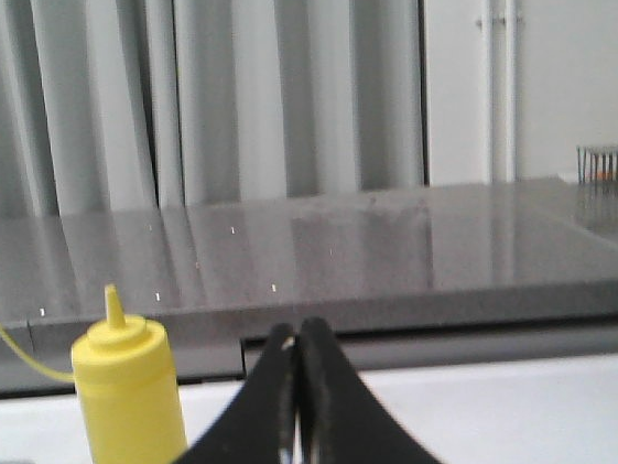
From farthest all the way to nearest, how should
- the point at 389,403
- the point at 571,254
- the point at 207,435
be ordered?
the point at 571,254
the point at 389,403
the point at 207,435

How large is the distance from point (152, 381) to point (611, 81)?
1.129m

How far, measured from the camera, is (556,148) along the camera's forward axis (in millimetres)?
1157

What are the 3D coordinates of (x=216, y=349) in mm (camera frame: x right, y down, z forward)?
(-105, 133, 619)

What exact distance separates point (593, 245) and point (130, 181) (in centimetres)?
89.7

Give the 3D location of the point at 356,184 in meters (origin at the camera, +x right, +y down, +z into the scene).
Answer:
(0.104, -0.104, 1.192)

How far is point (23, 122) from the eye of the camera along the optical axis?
44.88 inches

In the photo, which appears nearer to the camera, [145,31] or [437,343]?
[437,343]

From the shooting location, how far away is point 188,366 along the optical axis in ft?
2.056

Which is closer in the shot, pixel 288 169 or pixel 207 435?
pixel 207 435

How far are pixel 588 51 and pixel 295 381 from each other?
4.031 feet

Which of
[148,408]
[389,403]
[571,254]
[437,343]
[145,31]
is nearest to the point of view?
[148,408]

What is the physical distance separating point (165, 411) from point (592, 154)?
100.2 centimetres

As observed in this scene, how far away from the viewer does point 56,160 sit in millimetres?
1162

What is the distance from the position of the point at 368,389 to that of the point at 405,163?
44.94 inches

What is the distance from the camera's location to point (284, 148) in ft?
3.847

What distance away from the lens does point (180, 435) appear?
38.0 centimetres

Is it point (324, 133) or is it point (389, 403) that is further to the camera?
point (324, 133)

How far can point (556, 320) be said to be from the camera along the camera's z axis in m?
0.615

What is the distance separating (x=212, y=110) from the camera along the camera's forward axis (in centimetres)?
116.9

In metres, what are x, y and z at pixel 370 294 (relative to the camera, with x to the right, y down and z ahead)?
(0.067, 0.068, 0.593)

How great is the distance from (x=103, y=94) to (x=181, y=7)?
0.806ft

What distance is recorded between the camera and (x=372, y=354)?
61.9 cm
